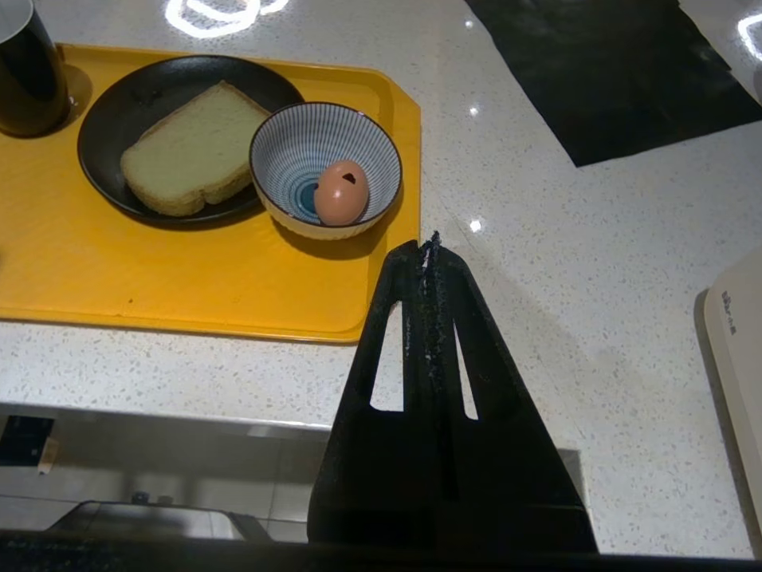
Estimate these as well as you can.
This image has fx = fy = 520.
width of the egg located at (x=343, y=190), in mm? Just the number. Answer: 41
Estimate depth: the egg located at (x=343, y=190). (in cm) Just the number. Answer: 38.4
